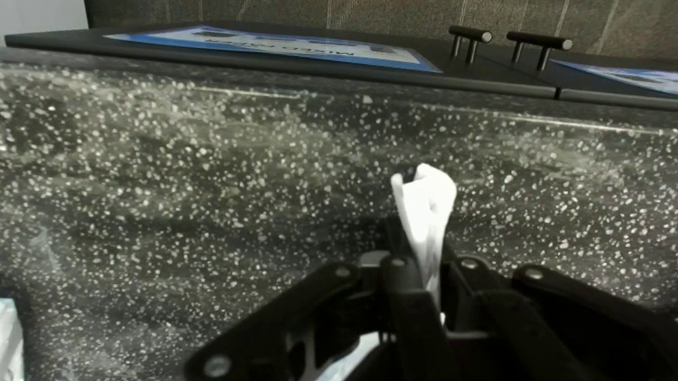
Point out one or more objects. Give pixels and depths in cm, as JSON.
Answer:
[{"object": "crumpled white tissue", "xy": [425, 206], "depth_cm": 14.1}]

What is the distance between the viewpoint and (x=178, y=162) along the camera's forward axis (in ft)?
0.520

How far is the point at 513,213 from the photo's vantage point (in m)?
0.161

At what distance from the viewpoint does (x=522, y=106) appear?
15.5 centimetres

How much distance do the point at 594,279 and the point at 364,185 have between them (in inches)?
4.44

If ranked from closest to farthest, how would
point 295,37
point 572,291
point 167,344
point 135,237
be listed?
1. point 572,291
2. point 135,237
3. point 167,344
4. point 295,37

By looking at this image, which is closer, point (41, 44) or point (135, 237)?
point (135, 237)

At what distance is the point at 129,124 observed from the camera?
0.500ft

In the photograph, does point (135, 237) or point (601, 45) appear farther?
point (601, 45)

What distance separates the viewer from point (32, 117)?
153mm

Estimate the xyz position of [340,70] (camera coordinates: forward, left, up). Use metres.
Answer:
(0.316, 0.000, 0.100)

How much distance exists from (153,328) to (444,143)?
17.1cm

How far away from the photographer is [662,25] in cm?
87.6

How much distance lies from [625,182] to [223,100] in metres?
0.159

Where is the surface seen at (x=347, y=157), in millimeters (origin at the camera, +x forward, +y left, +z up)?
(154, -3, 14)

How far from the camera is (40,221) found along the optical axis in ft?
0.573

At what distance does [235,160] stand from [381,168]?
0.059 metres

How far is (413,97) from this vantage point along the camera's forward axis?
0.488 ft
